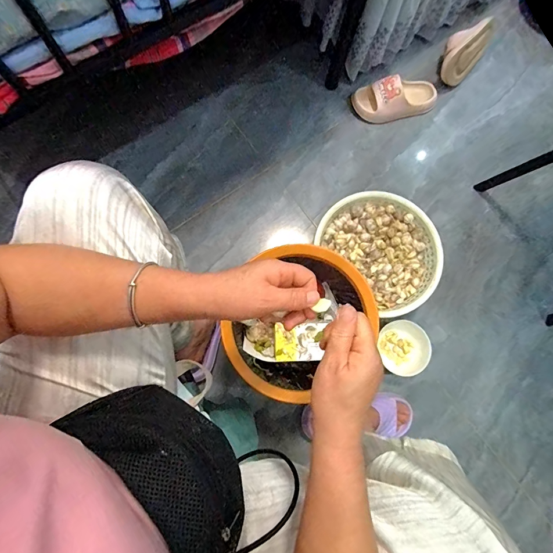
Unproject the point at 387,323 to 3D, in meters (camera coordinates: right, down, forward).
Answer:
(0.260, 0.110, 0.798)

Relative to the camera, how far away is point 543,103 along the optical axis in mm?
982

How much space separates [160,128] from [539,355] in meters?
1.134

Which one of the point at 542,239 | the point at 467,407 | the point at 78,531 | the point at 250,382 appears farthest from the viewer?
the point at 542,239

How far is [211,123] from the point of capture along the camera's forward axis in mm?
950

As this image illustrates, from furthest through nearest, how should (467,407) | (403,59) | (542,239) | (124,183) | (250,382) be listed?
(403,59) > (542,239) > (467,407) > (250,382) > (124,183)

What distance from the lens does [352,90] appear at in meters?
0.966

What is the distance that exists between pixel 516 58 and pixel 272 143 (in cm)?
77.7

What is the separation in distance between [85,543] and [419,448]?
491mm

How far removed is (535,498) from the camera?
0.743 meters

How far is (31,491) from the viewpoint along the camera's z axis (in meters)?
0.212

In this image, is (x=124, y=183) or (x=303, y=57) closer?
(x=124, y=183)

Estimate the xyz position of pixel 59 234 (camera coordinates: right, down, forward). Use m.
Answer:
(-0.237, -0.045, 0.371)

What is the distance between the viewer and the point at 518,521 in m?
0.745

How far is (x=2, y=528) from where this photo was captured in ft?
0.617

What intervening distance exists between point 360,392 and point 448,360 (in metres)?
0.629

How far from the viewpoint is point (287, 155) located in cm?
93.5

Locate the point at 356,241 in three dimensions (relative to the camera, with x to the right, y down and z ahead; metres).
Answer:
(0.193, -0.085, 0.817)

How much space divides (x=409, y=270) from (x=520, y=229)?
14.40 inches

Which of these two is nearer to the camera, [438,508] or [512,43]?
[438,508]

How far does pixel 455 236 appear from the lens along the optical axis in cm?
88.9

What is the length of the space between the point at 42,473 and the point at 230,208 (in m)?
0.745

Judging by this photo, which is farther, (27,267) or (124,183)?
(124,183)
